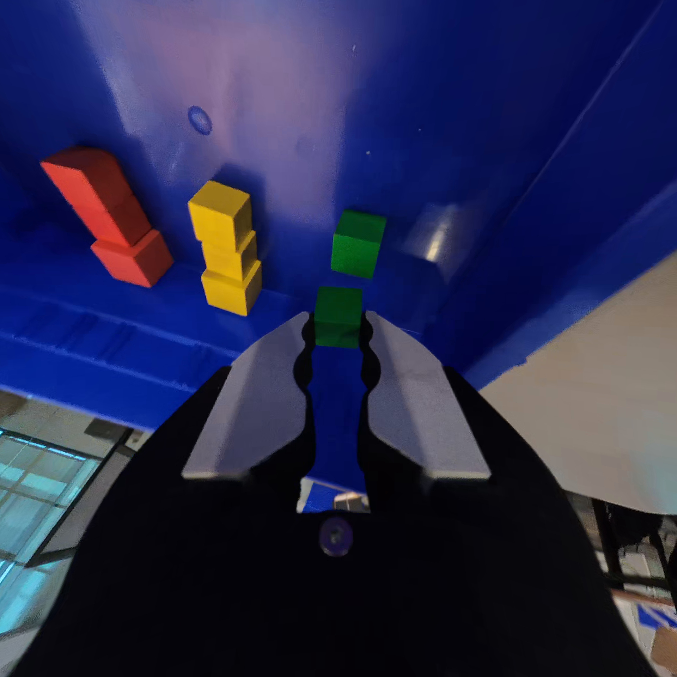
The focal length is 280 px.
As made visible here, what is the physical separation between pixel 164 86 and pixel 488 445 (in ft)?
0.535

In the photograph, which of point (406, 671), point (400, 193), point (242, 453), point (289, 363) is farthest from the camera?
point (400, 193)

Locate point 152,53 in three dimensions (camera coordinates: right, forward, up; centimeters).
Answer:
(-6.5, 10.0, 10.0)

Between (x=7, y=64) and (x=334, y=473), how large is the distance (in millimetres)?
222

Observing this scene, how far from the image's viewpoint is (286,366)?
92 mm

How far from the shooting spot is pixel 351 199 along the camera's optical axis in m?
0.125

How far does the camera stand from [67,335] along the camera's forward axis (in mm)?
160

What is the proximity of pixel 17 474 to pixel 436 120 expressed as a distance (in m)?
6.483

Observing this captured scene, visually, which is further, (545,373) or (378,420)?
(545,373)

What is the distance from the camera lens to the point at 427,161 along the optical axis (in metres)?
0.106

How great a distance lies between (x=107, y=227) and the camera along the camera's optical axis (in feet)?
0.485

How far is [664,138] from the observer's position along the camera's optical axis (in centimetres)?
6.2

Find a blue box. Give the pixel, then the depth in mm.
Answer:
[366, 91], 94 mm

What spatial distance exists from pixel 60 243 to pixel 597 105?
27.8cm

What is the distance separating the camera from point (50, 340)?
15.7 centimetres

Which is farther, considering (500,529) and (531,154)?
(531,154)

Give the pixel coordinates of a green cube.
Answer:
(337, 306)

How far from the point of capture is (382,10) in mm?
79

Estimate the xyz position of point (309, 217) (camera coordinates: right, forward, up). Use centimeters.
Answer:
(-1.4, 13.8, 5.9)
